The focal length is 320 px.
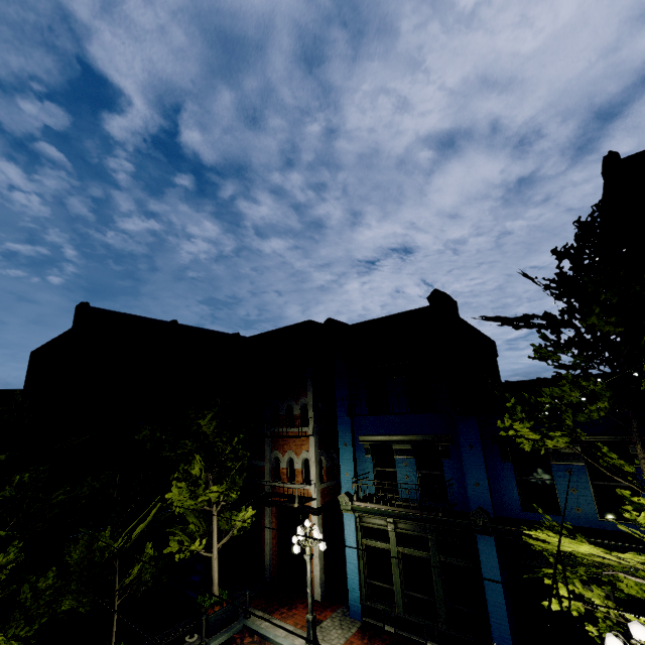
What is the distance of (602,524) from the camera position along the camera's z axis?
28.3 feet

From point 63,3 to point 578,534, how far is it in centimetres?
12942

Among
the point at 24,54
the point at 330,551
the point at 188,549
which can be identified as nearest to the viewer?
the point at 188,549

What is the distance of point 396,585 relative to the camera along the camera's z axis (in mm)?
11367

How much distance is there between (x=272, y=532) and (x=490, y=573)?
32.3 feet

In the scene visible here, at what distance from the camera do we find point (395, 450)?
12.4m

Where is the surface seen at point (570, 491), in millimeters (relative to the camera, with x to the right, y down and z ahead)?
(7011, 4764, 9102)

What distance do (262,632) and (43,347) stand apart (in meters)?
24.4

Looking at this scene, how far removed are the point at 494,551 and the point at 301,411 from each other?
30.1ft

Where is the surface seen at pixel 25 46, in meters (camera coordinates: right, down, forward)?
(-71.90, -66.77, 78.12)

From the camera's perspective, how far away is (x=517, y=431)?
644 cm

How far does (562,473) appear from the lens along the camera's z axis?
930cm

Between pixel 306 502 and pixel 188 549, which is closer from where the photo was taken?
pixel 188 549

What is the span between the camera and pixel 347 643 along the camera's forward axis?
10695 millimetres

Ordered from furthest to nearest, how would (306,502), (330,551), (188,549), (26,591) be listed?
(330,551) > (306,502) > (188,549) > (26,591)

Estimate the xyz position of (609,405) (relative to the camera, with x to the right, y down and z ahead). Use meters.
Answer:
(6.25, 1.81, 7.03)

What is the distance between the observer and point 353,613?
1196cm

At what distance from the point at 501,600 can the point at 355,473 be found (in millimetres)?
5735

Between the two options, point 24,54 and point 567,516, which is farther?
point 24,54

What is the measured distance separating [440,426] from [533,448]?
4.86 m

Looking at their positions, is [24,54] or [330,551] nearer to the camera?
[330,551]

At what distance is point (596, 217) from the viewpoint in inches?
246

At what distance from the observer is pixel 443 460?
11.3 meters
